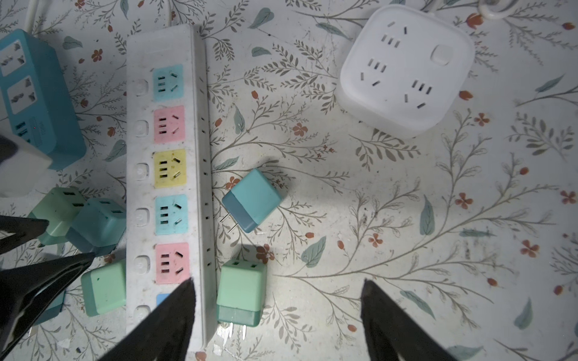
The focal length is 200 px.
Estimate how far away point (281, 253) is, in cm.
20.6
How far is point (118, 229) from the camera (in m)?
0.220
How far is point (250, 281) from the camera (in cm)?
18.2
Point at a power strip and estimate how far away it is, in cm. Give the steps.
Location: (166, 41)
Opposite edges: (126, 189), (211, 186)
Size in pixels = sqrt((211 - 126)^2 + (189 - 186)^2) = 85 px
Actual size ≈ 8.4 cm
Distance = focal length * actual size / size in pixels = 200 * 8.4 / 85 = 19.8 cm
